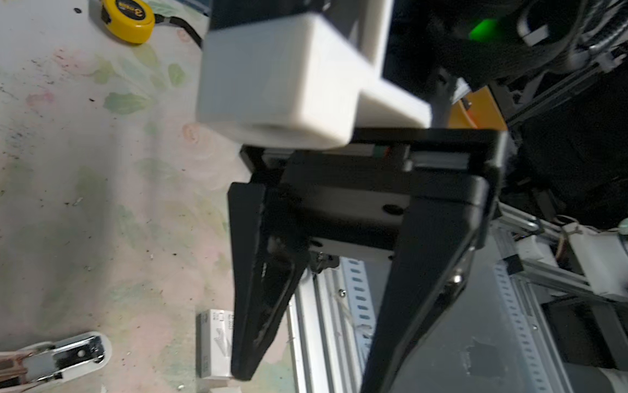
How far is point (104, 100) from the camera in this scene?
350 millimetres

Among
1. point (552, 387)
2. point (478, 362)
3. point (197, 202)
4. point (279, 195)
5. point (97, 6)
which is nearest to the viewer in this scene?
point (279, 195)

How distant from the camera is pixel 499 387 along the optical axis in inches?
22.86

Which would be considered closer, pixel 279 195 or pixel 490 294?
pixel 279 195

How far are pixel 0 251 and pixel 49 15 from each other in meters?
0.255

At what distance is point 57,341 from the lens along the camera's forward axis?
0.222m

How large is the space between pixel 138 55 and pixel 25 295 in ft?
0.945

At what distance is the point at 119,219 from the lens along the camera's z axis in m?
0.303

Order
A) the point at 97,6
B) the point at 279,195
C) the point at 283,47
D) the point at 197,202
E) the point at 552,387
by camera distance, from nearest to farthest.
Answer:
the point at 283,47 < the point at 279,195 < the point at 197,202 < the point at 97,6 < the point at 552,387

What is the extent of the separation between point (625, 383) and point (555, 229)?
0.299m

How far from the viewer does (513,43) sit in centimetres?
16.4

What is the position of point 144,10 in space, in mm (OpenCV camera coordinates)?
(-195, -198, 411)

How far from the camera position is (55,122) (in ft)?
0.997

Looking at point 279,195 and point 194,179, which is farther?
point 194,179

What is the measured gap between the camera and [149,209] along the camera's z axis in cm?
32.9

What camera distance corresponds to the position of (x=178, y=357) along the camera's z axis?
0.283 meters

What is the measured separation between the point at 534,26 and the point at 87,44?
1.285ft

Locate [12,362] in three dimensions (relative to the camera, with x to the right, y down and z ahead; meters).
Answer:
(-0.180, 0.093, 0.177)

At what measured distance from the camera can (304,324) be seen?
1.297 ft

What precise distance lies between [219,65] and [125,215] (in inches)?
10.77

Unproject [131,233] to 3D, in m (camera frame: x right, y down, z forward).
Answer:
(-0.165, 0.031, 0.305)

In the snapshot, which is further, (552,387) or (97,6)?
(552,387)

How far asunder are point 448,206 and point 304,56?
0.261 feet
